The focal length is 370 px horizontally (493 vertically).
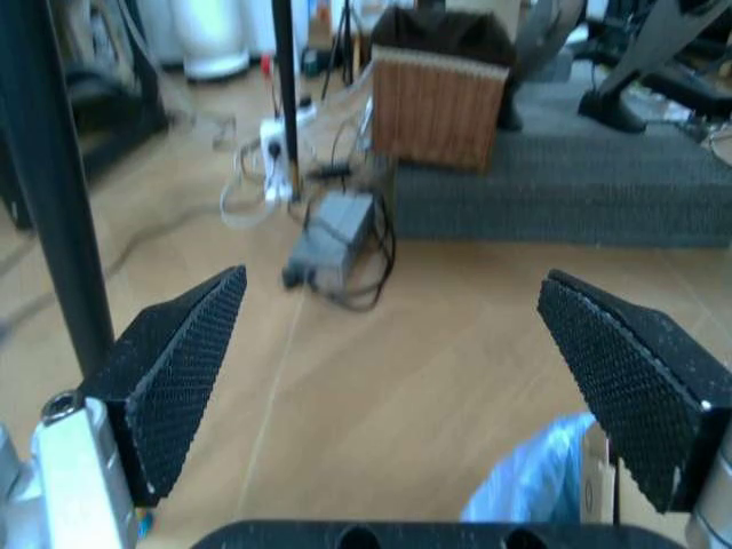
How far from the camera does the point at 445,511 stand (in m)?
0.483

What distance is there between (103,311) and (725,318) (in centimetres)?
96.0

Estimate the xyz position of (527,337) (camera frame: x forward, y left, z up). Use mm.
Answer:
(670, -302, -84)

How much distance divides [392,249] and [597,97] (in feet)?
2.375

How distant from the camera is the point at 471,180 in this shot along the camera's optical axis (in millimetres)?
865

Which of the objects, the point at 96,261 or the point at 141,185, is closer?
the point at 96,261

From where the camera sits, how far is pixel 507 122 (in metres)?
1.056

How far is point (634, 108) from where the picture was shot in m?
1.072

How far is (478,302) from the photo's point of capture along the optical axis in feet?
2.447

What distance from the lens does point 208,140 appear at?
4.975ft

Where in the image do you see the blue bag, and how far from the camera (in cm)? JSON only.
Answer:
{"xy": [538, 491], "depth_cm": 24.7}

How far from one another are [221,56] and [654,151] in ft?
6.927

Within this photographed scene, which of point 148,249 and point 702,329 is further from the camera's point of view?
point 148,249

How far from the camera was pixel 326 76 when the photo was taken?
1.981m

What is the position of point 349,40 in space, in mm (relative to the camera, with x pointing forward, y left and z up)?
(1959, 67, 939)

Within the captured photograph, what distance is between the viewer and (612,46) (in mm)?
1710

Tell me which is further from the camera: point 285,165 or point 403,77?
point 285,165

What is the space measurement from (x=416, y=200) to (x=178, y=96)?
1716 millimetres
